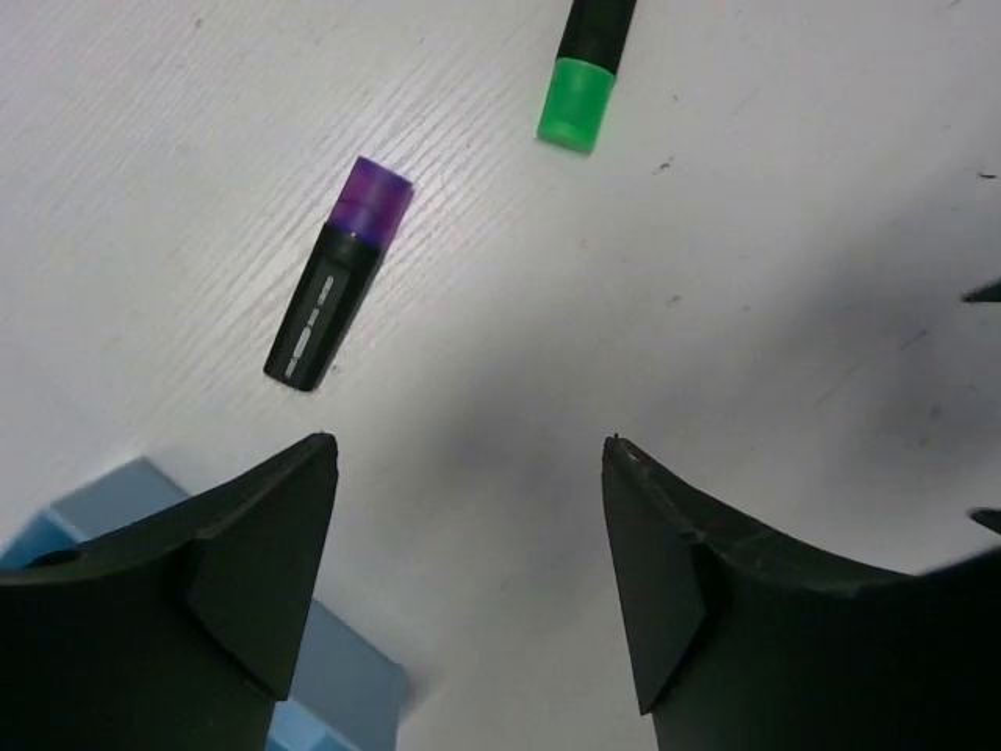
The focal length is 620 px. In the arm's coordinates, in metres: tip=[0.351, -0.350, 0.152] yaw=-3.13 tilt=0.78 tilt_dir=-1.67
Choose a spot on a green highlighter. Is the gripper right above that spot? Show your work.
Green highlighter: at (596, 32)
Where the gripper would land: (448, 384)
Offset right in the image ≈ 0.063 m
Offset up in the image ≈ 0.151 m
Image right, in the arm's axes = (cos(yaw), sin(yaw)) = (cos(-3.13), sin(-3.13)) = (-1.000, -0.012)
Image up, in the arm's axes = (-sin(yaw), cos(yaw)) = (0.012, -1.000)
Move = offset right × image right + offset up × image up = 0.063 × (-1.000, -0.012) + 0.151 × (0.012, -1.000) = (-0.061, -0.152) m
Goal = tip + move = (0.351, -0.350) + (-0.061, -0.152) = (0.290, -0.502) m
Distance to move = √((-0.061)² + (-0.152)²) = 0.164 m
Lined up (within 0.02 m)? 0.164 ≥ 0.02, so no
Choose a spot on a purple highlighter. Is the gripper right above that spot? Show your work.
Purple highlighter: at (355, 235)
Where the gripper would land: (448, 384)
Offset right in the image ≈ -0.039 m
Offset up in the image ≈ 0.066 m
Image right, in the arm's axes = (cos(yaw), sin(yaw)) = (cos(-3.13), sin(-3.13)) = (-1.000, -0.012)
Image up, in the arm's axes = (-sin(yaw), cos(yaw)) = (0.012, -1.000)
Move = offset right × image right + offset up × image up = -0.039 × (-1.000, -0.012) + 0.066 × (0.012, -1.000) = (0.040, -0.066) m
Goal = tip + move = (0.351, -0.350) + (0.040, -0.066) = (0.391, -0.416) m
Distance to move = √(0.040² + (-0.066)²) = 0.077 m
Lined up (within 0.02 m)? 0.077 ≥ 0.02, so no
